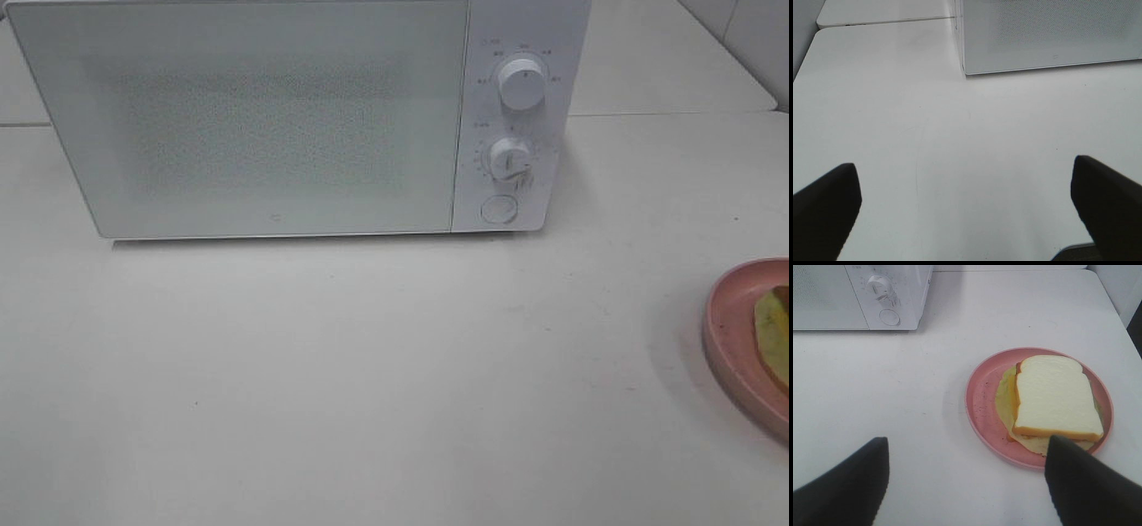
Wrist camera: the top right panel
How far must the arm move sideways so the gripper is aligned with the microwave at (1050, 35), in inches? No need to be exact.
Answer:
About 6 inches right, I think.
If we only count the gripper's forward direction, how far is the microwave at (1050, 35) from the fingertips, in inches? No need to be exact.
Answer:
Roughly 16 inches ahead of the tips.
